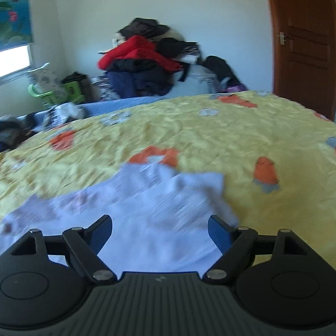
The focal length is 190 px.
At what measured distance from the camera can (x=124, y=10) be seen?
5.417ft

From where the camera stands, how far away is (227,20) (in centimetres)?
148.8

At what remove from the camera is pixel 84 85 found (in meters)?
2.197

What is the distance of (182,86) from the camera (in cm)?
154.7

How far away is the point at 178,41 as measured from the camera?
1.527 m

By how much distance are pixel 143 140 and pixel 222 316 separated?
419 millimetres

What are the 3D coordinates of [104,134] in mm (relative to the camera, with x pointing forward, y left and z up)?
(504, 173, 93)

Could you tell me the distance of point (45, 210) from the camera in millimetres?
266

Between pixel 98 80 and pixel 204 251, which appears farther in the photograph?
pixel 98 80

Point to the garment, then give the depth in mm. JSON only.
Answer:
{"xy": [120, 207], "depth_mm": 267}

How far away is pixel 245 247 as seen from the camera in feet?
0.252

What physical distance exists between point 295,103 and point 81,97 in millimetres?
2143

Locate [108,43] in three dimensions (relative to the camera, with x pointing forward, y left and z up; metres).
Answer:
(1.935, 0.716, 1.540)

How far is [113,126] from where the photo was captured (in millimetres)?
536

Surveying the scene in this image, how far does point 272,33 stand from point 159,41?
120.4 cm

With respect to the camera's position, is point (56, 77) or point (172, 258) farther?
point (56, 77)

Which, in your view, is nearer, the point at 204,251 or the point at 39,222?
the point at 204,251

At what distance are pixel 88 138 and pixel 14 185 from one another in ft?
0.773
